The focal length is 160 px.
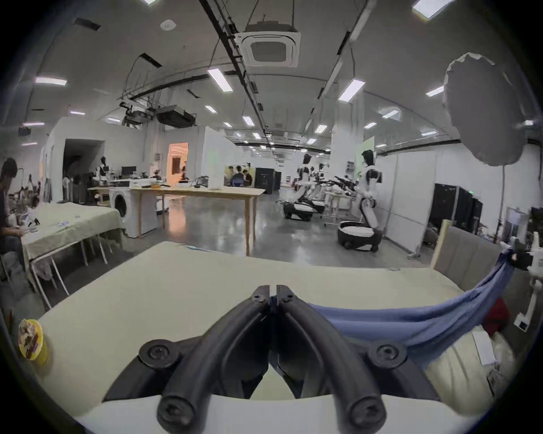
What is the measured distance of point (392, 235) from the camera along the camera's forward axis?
260.1 cm

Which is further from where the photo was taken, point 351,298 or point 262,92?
point 262,92

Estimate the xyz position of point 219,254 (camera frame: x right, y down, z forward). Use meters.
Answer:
(-0.304, 0.214, 0.896)

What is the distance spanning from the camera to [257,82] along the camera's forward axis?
17.133 ft

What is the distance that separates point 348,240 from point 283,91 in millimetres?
7091

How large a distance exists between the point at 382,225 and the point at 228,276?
3433mm

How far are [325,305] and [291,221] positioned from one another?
124.25 inches

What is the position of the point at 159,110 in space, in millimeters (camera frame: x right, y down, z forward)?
(-4306, -4100, 4259)

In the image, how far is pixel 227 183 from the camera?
6310mm

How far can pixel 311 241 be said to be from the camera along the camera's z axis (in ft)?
8.321

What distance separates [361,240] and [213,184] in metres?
2.142

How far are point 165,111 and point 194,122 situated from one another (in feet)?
5.345

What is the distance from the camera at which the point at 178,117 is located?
4860mm

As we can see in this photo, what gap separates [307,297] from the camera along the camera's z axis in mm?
599

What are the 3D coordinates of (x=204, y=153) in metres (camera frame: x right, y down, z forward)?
(-2.833, -2.722, 6.106)

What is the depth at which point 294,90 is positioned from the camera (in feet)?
18.331

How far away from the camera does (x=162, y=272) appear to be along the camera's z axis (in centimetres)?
62.7

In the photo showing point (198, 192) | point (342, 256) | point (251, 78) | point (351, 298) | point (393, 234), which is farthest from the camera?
point (251, 78)

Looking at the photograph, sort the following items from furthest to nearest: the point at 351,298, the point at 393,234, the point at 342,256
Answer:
the point at 393,234 → the point at 342,256 → the point at 351,298

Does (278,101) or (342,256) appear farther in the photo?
(278,101)

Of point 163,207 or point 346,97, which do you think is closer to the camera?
point 163,207

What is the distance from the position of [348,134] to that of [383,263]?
194.30 inches

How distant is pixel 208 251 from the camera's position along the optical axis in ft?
2.973
